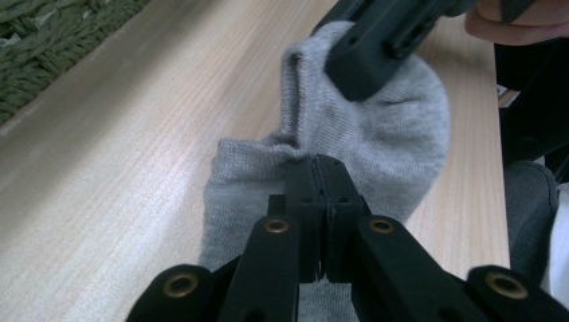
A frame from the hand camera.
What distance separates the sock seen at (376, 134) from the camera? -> The depth is 9.6 centimeters.
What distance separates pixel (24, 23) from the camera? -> The depth is 8.6 centimeters.
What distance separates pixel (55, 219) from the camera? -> The depth is 8.7 centimeters.
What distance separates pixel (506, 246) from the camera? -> The depth is 13.3 centimeters.
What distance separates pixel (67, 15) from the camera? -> The depth is 9.8 centimeters.
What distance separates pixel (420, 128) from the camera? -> The depth is 8.8 centimeters.
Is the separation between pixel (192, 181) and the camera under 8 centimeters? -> No.
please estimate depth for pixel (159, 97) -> I'd say 11.5 centimeters.
